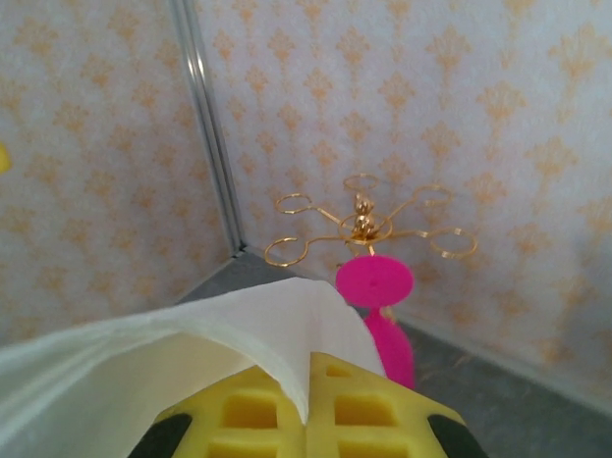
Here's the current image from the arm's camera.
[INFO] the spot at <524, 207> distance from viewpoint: 52 centimeters
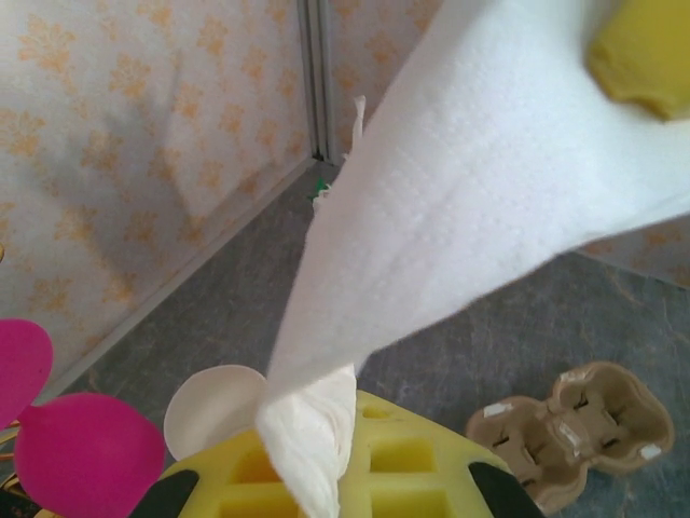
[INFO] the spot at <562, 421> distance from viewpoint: 44 centimeters
